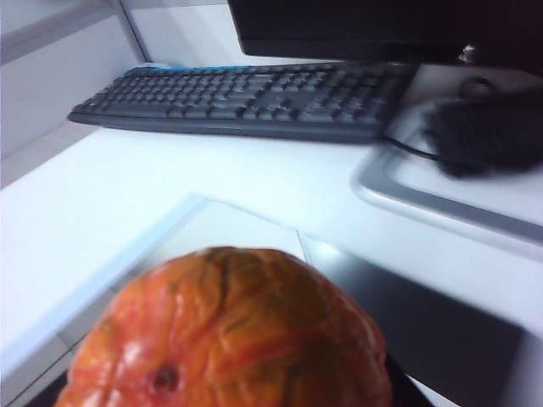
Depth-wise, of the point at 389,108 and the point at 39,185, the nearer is the point at 389,108.
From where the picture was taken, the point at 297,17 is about 11.3in away.
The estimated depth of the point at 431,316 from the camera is 7.8in.
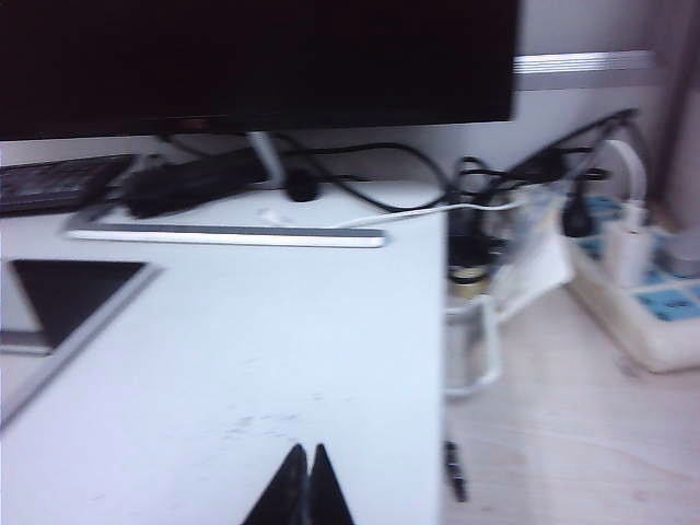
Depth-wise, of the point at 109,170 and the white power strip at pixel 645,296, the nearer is the white power strip at pixel 645,296.
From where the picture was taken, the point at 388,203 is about 19.1in away.
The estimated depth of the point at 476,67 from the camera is 14.9in.
